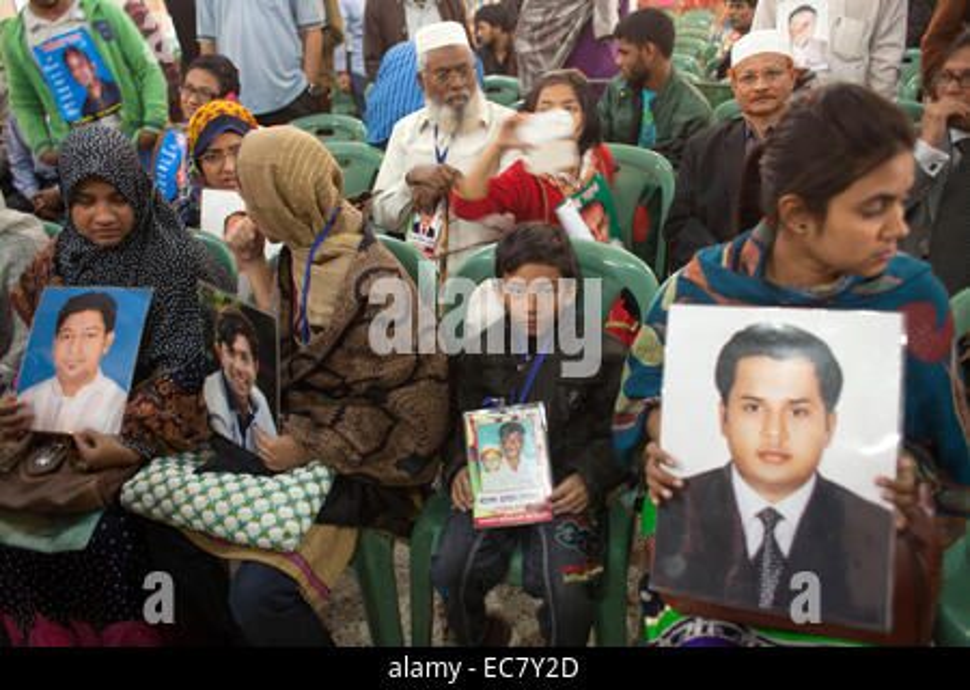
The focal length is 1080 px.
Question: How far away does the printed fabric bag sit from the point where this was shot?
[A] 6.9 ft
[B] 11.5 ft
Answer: [A]

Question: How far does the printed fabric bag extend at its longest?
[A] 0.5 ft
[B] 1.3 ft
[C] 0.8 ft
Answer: [B]

